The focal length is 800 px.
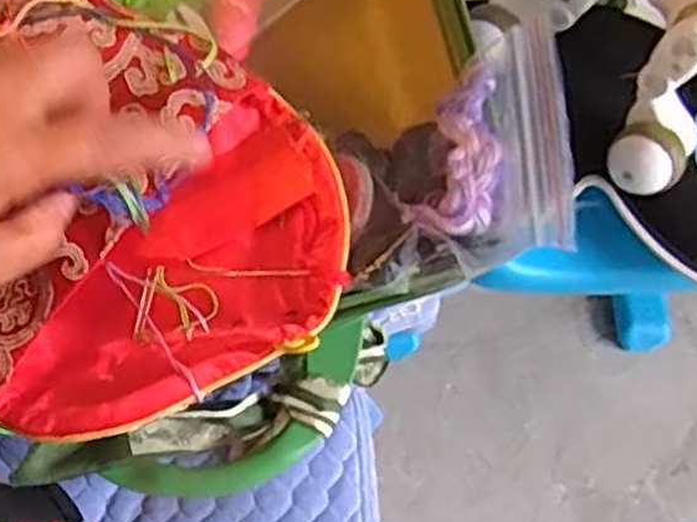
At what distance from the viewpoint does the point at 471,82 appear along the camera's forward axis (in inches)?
14.52

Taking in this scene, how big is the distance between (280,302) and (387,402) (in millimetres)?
642

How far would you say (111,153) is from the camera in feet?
0.930

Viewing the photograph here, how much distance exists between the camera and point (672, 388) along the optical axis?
104.2 centimetres

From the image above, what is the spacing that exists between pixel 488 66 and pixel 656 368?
0.779m

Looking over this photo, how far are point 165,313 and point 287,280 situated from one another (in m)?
0.060

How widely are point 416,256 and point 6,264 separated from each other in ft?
0.546

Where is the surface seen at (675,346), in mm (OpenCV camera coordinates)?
(394, 112, 1061)

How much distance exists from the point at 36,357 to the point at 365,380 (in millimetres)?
190

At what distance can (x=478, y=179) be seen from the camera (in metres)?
0.362

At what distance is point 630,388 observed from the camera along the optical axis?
1030mm

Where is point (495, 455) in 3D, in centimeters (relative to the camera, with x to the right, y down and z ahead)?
(16.9, 23.4, 96.9)

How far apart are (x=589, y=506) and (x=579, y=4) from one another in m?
0.581

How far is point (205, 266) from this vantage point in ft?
1.188

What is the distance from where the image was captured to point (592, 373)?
103.0 cm

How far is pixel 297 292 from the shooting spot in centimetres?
34.7

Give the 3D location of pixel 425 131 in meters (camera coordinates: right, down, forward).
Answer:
(0.032, -0.056, 0.379)

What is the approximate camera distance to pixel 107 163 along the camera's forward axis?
0.934 feet
